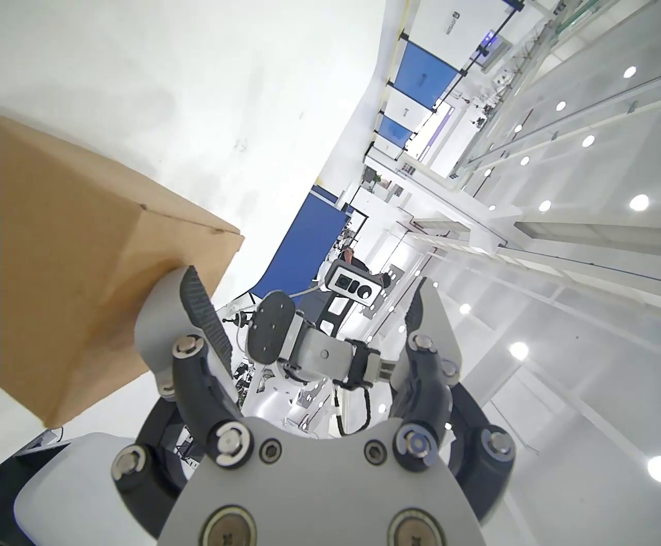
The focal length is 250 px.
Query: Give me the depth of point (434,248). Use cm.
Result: 819.6
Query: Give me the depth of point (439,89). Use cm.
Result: 368.2
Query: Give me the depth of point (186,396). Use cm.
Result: 6.6
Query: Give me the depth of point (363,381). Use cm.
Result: 23.1
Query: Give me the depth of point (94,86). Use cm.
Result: 10.2
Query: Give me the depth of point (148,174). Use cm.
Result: 16.2
